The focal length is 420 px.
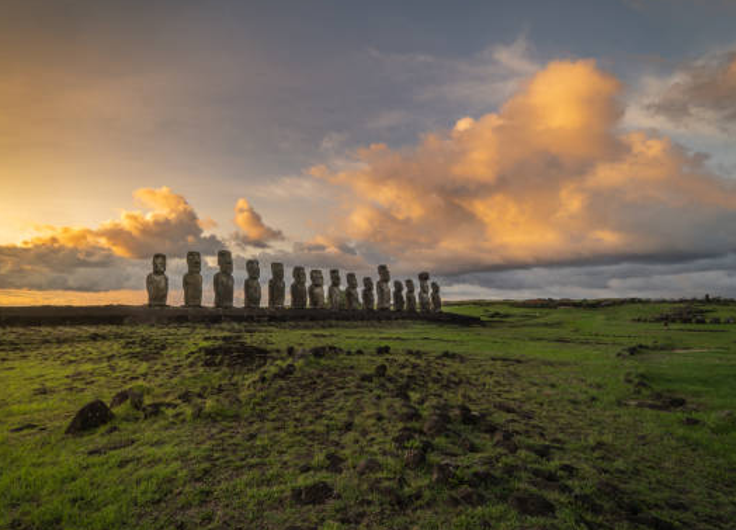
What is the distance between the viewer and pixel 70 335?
618 inches

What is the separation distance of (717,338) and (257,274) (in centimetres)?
2867

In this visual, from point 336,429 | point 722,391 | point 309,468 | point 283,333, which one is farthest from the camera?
point 283,333

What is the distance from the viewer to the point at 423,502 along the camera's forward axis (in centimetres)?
445

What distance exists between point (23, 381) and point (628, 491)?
11.5 metres

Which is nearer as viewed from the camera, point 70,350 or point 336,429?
point 336,429

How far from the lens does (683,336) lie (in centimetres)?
2419

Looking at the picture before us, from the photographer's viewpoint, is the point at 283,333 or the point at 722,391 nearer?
the point at 722,391

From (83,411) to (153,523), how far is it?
11.1ft

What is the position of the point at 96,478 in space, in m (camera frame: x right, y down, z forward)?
(-3.14, 2.47, 4.68)

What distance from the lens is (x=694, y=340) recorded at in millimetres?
21542

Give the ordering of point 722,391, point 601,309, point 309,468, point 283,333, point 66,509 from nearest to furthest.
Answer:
1. point 66,509
2. point 309,468
3. point 722,391
4. point 283,333
5. point 601,309

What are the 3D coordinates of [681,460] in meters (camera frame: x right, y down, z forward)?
(4.52, 2.84, 6.30)

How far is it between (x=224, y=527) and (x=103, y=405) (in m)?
3.89

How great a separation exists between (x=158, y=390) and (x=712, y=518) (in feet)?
29.2

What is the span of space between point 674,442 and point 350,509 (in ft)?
19.0

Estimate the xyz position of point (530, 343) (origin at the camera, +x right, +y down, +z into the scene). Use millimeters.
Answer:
(7906, 3905, 20916)

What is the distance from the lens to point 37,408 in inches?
281

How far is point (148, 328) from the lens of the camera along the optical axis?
63.2 feet

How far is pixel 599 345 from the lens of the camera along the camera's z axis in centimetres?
2058

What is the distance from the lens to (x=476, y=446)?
611 centimetres

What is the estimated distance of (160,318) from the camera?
71.6 feet

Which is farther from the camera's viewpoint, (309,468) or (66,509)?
(309,468)
